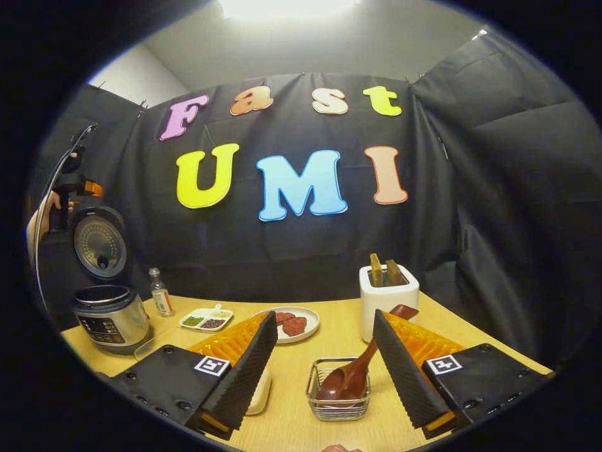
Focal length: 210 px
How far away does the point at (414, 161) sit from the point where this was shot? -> About 0.778 m.
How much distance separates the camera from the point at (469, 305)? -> About 0.544 m.
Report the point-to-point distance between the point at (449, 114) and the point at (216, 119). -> About 1.116 m.
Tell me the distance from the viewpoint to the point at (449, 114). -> About 0.604 m.
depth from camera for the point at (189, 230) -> About 0.762 m.
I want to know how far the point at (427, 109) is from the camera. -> About 0.762 m.
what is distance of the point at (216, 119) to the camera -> About 0.797 m.
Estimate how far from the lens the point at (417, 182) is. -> About 0.764 m.
